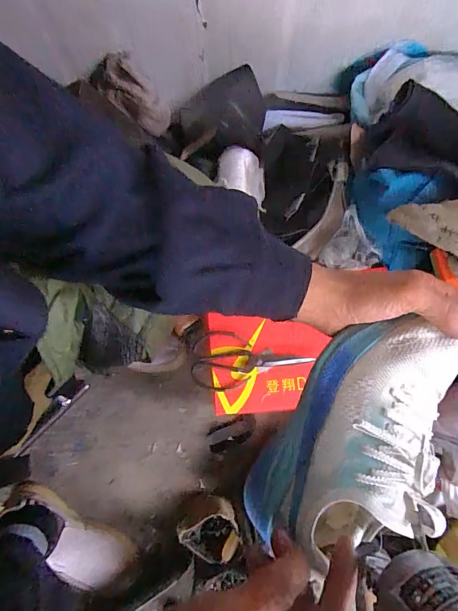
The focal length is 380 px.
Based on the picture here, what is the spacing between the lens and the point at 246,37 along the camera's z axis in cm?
61.1

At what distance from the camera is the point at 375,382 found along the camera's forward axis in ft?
0.99

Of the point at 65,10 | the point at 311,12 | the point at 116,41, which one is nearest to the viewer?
the point at 65,10

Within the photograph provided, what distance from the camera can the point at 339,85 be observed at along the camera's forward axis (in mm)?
703

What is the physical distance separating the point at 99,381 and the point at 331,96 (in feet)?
2.28

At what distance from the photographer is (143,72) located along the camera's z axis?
0.59 meters

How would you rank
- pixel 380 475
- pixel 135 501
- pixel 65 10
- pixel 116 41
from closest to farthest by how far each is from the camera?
pixel 380 475
pixel 65 10
pixel 116 41
pixel 135 501

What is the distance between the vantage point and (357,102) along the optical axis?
2.130 feet

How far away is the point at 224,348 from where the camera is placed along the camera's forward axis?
63.7cm

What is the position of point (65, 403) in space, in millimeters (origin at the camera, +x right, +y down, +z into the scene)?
(-304, 182, 706)

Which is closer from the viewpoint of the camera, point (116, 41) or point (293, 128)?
point (116, 41)

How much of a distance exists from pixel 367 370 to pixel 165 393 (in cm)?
50.2

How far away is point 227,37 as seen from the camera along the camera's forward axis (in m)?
0.60

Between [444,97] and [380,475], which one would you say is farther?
[444,97]

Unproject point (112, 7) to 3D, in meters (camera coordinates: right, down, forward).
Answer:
(-0.150, -0.382, 0.487)

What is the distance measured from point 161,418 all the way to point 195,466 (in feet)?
0.37

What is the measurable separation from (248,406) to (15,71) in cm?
52.4

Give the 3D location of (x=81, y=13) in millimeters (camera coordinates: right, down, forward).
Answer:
(-189, -373, 485)

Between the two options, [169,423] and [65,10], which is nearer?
[65,10]

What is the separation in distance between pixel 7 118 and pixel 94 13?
0.34 m

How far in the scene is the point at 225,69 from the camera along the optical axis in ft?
2.12

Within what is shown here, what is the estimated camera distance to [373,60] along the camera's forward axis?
2.119ft

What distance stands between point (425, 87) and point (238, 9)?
0.31 meters
